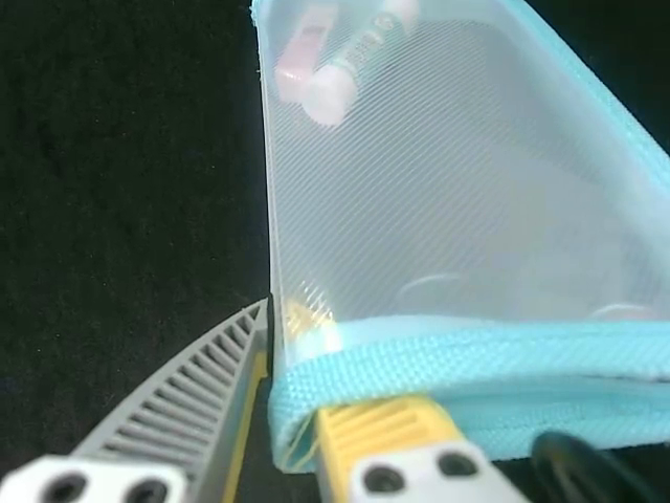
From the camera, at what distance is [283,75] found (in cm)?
23.3

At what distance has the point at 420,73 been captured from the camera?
0.232 meters

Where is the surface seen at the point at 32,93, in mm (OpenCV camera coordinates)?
(-149, -78, 245)

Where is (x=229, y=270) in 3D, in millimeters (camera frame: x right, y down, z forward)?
(-49, 13, 250)

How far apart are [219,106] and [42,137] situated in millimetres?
93

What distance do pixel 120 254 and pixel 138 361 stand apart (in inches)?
2.26

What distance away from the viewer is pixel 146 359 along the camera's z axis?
0.833 feet

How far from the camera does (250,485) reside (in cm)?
25.5

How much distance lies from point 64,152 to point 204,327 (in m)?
0.116

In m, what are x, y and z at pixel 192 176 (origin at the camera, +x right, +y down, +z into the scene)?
(-0.068, -0.035, 0.247)

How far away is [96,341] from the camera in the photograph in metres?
0.253

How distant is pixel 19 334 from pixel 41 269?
3.7 cm

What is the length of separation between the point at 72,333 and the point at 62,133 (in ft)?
0.343

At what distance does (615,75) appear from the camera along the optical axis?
0.794ft

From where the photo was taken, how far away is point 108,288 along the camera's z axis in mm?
251

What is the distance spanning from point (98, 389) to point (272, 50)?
0.651ft

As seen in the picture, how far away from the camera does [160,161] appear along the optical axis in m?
0.246

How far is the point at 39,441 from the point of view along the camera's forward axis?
0.846ft
